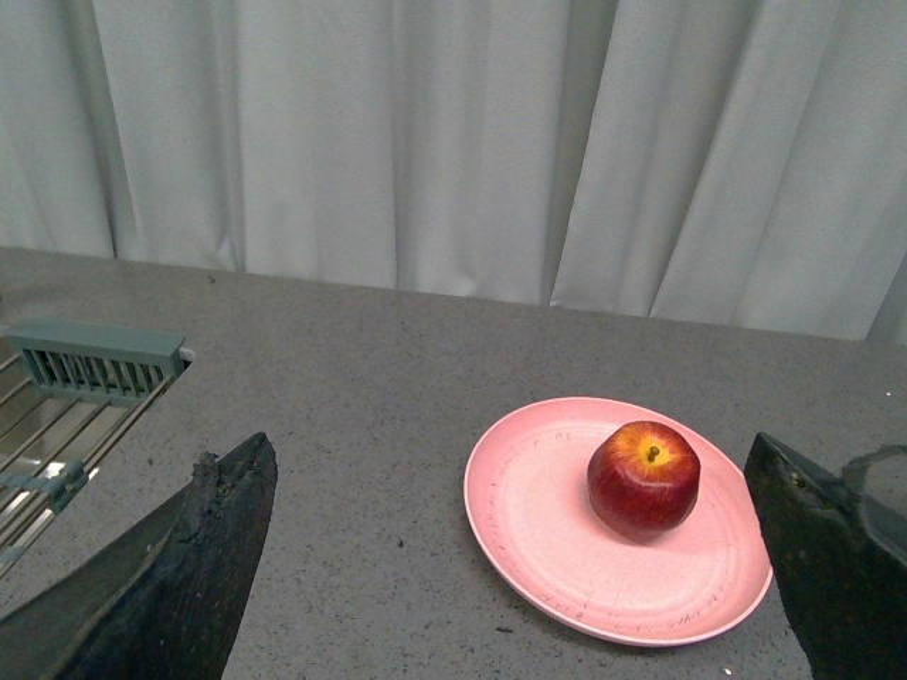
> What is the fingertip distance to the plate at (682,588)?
Something like 35.6 centimeters.
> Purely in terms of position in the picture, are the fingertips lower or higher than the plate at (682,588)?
In the picture, the fingertips appear higher than the plate at (682,588).
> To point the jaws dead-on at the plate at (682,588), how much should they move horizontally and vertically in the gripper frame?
Move the gripper 14.9 centimeters to the right and 27.2 centimeters down.
